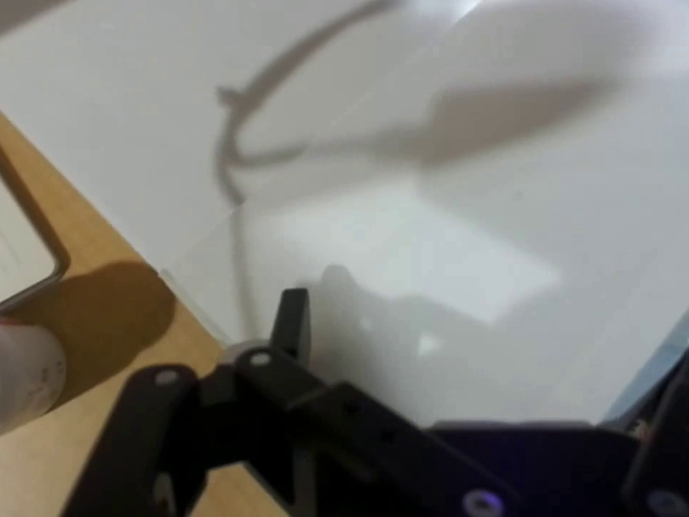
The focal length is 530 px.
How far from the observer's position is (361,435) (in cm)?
8.5

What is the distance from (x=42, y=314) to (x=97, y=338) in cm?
2.7

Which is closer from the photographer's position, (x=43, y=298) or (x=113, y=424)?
(x=113, y=424)

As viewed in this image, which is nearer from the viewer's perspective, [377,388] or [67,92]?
[377,388]

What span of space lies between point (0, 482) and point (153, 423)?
0.198 meters

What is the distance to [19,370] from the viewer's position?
187mm

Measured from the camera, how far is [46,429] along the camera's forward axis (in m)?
0.243

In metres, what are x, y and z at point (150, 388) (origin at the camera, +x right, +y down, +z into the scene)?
(-0.038, 0.025, 0.103)

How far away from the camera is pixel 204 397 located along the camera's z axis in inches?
4.34

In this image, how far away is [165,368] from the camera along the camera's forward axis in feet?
0.357

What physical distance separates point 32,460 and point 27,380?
71 mm

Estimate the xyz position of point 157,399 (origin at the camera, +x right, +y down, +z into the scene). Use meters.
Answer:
(-0.035, 0.027, 0.100)

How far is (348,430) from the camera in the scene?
3.40 inches

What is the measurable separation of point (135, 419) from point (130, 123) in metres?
0.209

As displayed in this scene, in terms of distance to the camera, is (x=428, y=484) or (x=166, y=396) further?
(x=166, y=396)

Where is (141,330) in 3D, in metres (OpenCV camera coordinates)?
(-0.099, 0.035, 0.259)

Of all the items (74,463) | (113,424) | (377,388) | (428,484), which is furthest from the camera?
(74,463)

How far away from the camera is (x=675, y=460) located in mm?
77

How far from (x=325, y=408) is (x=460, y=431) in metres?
0.026

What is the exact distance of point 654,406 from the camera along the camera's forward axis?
0.129 meters

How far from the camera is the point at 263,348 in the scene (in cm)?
11.8

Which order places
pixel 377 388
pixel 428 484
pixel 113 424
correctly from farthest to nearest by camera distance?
pixel 377 388 → pixel 113 424 → pixel 428 484

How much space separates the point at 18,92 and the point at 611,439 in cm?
28.9
